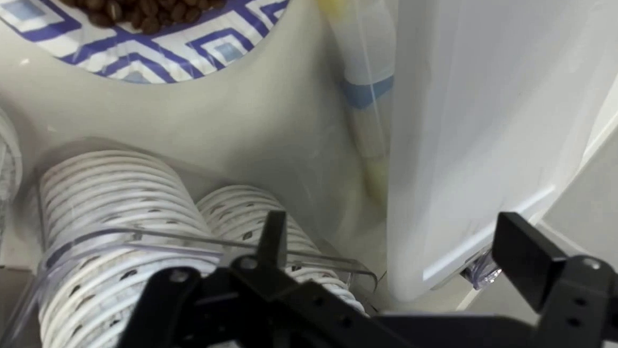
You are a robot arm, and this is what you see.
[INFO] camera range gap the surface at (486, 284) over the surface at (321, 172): 5.8cm
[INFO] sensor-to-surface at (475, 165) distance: 23.6cm
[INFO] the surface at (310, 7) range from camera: 25.6cm
